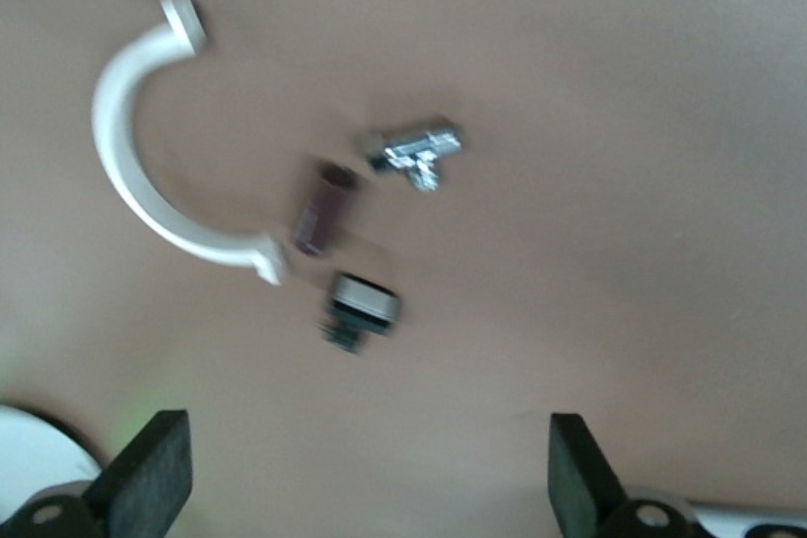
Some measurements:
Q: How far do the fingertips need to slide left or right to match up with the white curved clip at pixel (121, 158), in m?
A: 0.186 metres left to line up with the white curved clip at pixel (121, 158).
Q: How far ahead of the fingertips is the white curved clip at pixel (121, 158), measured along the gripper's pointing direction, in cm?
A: 25.9 centimetres along the approach axis.
